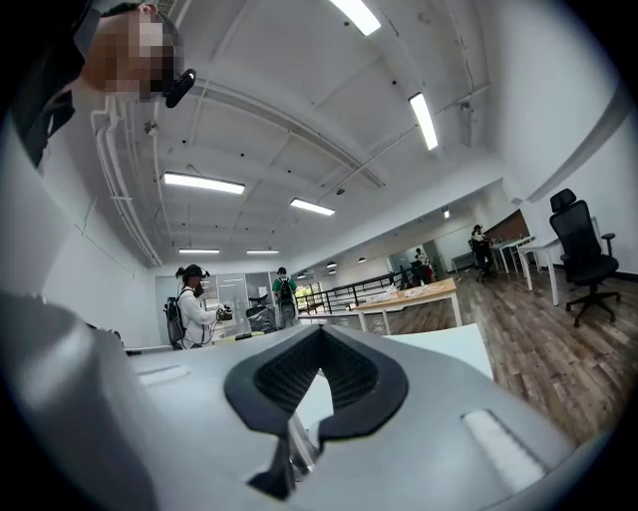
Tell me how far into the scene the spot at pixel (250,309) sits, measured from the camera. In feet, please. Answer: around 7.9 feet
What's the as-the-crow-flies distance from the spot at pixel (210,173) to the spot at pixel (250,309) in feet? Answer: around 9.1 feet
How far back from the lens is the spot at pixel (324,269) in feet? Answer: around 20.6 feet
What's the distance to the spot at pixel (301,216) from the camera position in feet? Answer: around 16.4 feet
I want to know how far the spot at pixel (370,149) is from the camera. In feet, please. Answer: around 8.7 feet
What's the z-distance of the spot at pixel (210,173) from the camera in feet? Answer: around 7.9 feet
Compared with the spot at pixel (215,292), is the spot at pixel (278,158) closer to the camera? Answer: yes
